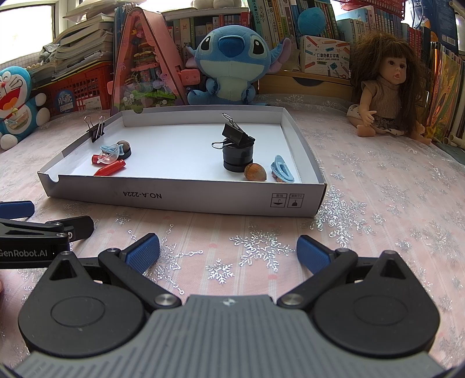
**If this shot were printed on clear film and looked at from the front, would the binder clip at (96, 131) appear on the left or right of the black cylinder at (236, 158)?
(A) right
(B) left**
(B)

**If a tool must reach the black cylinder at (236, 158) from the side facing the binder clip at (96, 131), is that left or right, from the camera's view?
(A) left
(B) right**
(A)

